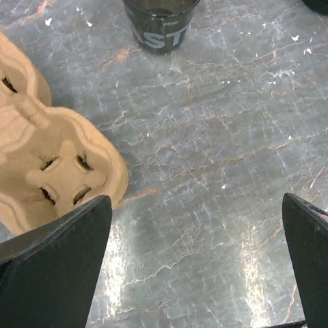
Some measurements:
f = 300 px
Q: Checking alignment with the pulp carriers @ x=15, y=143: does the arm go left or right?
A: Left
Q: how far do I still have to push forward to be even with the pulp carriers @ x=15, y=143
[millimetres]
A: Around 91 millimetres
